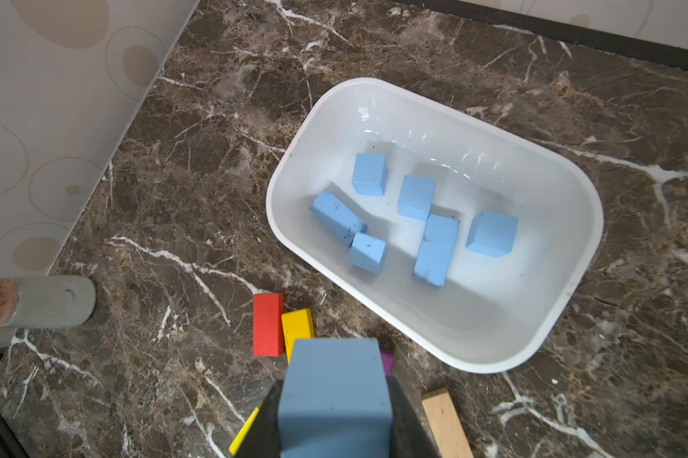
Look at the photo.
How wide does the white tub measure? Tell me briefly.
Width-wise, the white tub comes in at 0.165 m.

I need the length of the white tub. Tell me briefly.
The maximum extent of the white tub is roughly 0.246 m.

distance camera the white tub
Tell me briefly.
The white tub sits 0.196 m from the camera.

